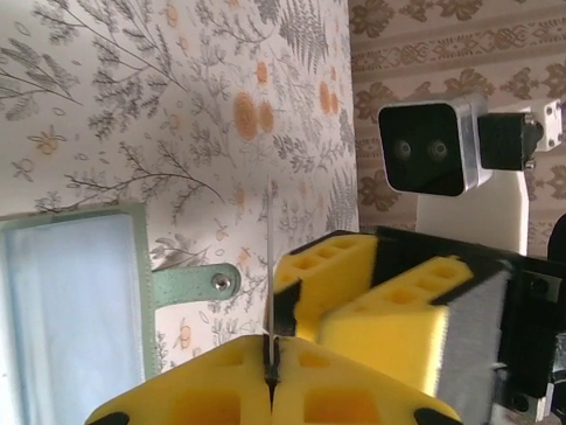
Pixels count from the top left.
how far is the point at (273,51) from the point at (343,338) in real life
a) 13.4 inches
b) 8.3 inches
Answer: a
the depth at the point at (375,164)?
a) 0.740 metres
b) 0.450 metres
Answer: a
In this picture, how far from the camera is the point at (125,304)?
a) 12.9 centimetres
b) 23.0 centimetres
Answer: b
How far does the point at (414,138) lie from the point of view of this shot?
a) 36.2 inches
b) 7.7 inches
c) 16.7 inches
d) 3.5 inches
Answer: b
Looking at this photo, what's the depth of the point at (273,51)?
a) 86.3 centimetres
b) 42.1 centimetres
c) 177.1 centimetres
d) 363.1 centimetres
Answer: b
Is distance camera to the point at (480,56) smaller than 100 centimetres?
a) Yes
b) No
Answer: a
